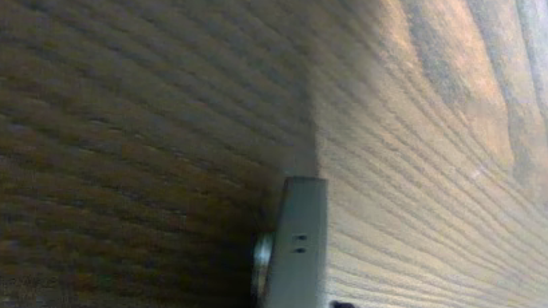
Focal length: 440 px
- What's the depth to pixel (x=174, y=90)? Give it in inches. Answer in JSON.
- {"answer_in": 2.7}
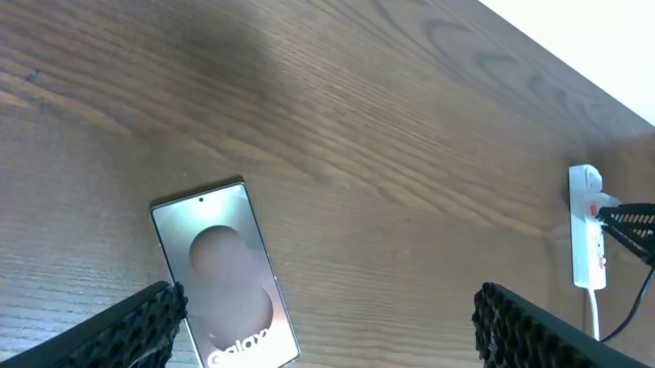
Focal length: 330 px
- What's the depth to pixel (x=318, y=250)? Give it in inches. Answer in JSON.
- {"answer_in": 12.9}
